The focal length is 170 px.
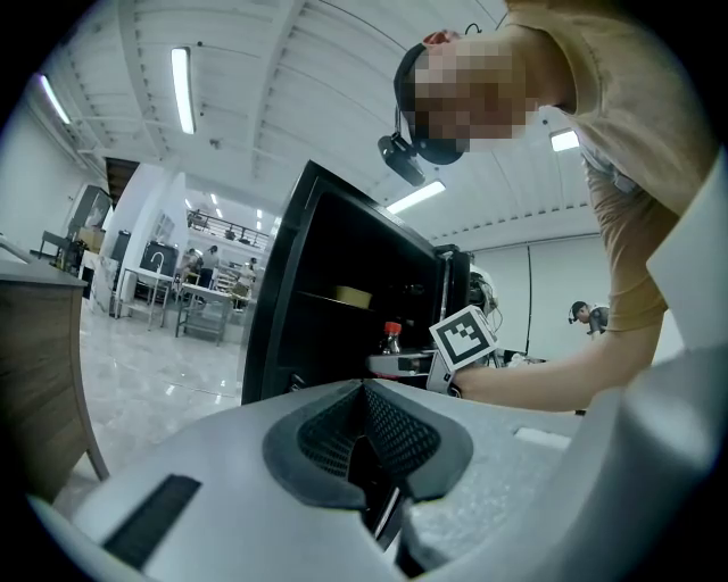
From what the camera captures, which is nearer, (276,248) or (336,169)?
(276,248)

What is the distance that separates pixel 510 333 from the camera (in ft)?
8.278

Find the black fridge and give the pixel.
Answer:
[324,308]

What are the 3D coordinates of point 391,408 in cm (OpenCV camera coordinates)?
(1.5, 5.8, 7.4)

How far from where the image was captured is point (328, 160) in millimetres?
2426

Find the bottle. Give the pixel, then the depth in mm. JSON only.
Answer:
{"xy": [389, 342], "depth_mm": 289}

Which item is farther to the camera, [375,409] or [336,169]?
[336,169]

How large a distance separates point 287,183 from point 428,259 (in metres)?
3.801

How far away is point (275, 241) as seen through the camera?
0.642 feet

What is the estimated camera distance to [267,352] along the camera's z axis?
0.589 ft

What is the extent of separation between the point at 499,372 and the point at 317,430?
0.773 ft

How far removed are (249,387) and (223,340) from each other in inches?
148.15

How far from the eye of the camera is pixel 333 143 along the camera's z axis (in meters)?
2.080

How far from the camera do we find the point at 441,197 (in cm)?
269.9

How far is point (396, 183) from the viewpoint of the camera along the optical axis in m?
2.692

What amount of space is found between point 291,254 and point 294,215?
5.6 centimetres

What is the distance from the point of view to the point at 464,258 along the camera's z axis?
0.420m

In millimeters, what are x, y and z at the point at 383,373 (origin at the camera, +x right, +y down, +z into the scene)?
(33, 124, 240)
